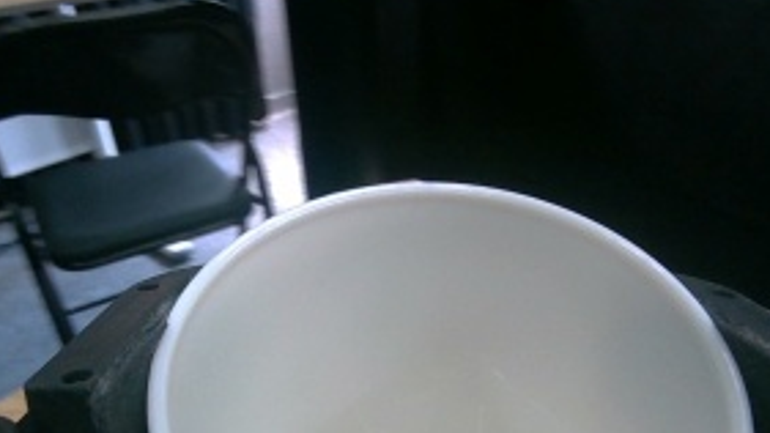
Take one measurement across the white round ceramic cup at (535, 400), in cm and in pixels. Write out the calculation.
Physical size ≈ 7.1 cm
Edges: (152, 400), (743, 400)
Size in pixels = 743 − 152 = 591 px
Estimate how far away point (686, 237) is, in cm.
115.5
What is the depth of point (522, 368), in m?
0.10
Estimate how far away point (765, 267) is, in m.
1.06
